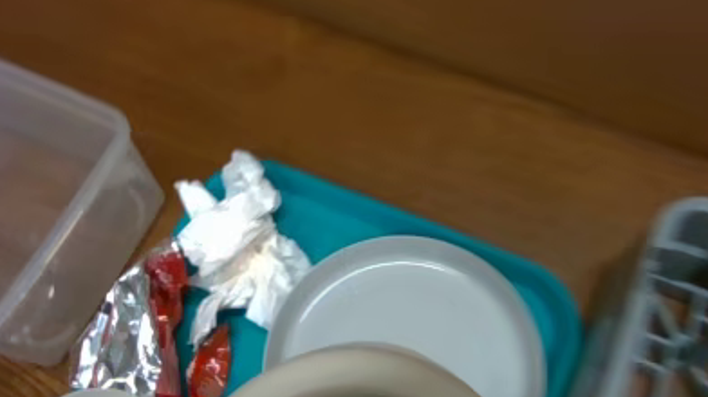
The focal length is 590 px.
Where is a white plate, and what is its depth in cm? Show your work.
Position in the image: (403, 291)
Endpoints: (297, 286), (544, 362)
Apparent size = sqrt((544 - 297)**2 + (362 - 286)**2) = 258 px
Real size ~ 17.6 cm
Distance = focal length * real size / apparent size = 590 * 17.6 / 258 = 40.2 cm
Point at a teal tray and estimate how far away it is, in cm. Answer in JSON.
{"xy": [327, 217], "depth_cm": 45.6}
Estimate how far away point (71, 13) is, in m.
0.571
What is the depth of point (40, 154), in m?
0.510
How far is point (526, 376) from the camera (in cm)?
38.7
